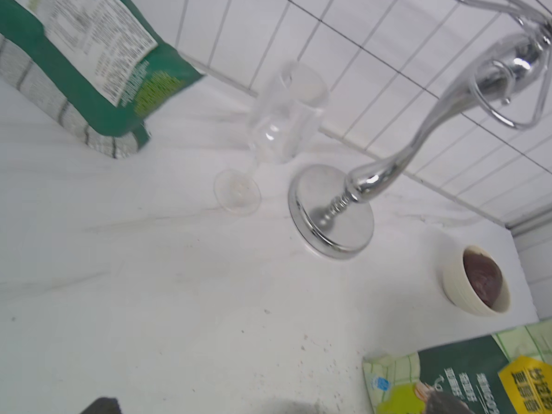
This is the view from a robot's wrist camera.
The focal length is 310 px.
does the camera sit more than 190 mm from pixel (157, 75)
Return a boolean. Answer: True
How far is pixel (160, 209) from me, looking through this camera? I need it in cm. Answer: 36.0
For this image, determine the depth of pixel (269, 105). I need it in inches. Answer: 12.9
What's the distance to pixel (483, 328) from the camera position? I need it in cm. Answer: 55.4
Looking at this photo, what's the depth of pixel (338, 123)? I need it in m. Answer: 0.602
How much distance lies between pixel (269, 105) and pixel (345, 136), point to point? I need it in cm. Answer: 32.6
